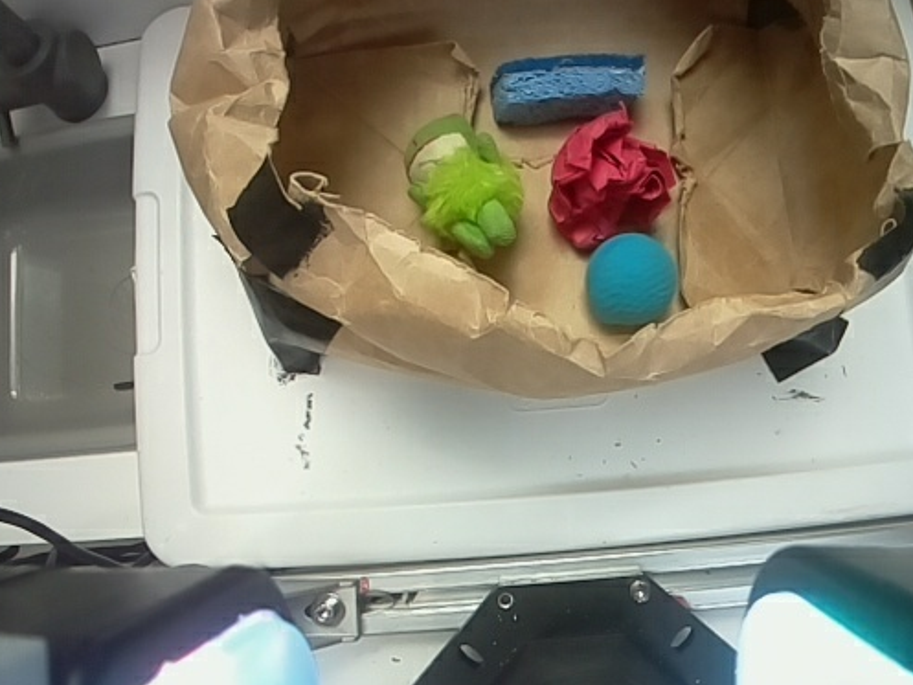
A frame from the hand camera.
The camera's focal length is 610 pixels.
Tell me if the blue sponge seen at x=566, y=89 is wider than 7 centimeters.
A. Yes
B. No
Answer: B.
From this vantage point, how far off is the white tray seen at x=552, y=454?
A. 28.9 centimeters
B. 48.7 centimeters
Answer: A.
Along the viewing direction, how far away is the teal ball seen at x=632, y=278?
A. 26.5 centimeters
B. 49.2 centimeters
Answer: A.
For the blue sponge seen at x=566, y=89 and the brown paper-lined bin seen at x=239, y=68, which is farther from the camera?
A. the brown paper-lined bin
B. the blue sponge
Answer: B.
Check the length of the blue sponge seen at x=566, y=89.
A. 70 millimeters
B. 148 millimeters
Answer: A.
